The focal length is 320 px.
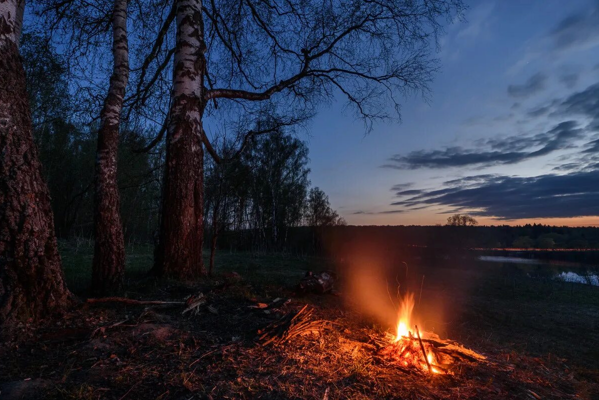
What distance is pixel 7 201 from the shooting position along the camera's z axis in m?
2.94

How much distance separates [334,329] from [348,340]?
32 centimetres

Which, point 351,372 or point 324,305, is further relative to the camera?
point 324,305

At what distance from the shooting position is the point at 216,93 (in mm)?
6489

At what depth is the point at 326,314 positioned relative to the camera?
185 inches

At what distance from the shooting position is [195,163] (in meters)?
5.59

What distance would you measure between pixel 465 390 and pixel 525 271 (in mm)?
24401

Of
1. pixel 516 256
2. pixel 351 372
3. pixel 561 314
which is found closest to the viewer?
pixel 351 372

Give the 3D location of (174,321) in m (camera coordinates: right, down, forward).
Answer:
(-1.39, 1.35, 3.57)

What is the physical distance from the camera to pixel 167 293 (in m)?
4.56

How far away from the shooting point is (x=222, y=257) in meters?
15.9

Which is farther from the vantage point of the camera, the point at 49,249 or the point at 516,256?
the point at 516,256

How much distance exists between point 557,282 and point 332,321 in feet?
56.3

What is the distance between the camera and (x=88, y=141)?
66.5 feet

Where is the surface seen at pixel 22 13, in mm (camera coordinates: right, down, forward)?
(-3087, -2072, 3445)

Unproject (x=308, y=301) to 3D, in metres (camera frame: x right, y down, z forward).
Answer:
(0.14, 1.71, 5.49)

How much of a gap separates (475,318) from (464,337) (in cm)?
231

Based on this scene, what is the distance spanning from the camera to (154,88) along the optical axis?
774cm

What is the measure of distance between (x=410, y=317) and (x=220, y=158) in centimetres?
550

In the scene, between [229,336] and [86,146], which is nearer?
[229,336]

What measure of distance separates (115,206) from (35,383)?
317 centimetres

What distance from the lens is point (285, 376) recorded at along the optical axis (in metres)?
2.59

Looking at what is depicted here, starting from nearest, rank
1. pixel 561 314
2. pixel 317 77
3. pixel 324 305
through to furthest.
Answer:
pixel 324 305
pixel 317 77
pixel 561 314
